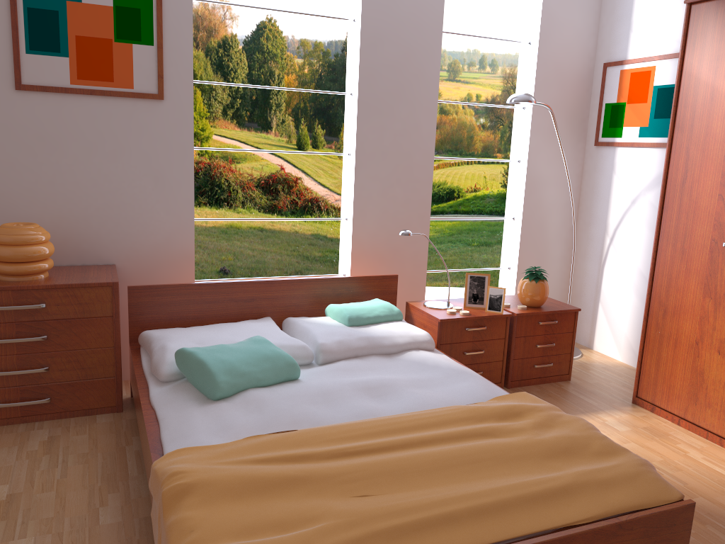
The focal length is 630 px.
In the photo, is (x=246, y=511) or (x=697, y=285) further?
(x=697, y=285)

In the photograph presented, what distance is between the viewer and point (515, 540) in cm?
162

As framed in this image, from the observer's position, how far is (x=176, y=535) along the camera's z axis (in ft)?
5.06

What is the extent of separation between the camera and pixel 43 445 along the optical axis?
258 cm

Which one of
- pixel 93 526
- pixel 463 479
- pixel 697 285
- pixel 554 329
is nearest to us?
pixel 463 479

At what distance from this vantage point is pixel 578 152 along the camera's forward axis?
4.17 metres

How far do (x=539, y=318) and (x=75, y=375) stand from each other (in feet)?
7.68

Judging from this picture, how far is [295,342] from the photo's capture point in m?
2.83

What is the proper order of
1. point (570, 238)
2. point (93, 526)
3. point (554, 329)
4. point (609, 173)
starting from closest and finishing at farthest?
point (93, 526) → point (554, 329) → point (609, 173) → point (570, 238)

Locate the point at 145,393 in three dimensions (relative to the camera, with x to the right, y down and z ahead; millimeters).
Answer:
(-843, 472, 2439)

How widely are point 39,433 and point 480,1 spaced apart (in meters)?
4.88

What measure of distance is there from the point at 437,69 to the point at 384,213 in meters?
0.89

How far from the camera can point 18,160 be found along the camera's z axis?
2906mm

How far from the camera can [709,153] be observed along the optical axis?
2.84m

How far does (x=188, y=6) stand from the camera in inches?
121

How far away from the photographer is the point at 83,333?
2785mm

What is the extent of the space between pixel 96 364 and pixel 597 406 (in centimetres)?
246

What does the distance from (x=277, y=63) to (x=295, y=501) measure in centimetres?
440

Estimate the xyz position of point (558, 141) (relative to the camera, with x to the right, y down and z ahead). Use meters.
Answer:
(1.18, -0.78, 3.77)

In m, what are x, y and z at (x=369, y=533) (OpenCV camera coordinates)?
(0.02, 0.64, 1.54)

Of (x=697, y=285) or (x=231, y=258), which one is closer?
(x=697, y=285)

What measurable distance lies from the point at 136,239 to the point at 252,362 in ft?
3.72

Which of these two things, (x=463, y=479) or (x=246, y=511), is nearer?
(x=246, y=511)
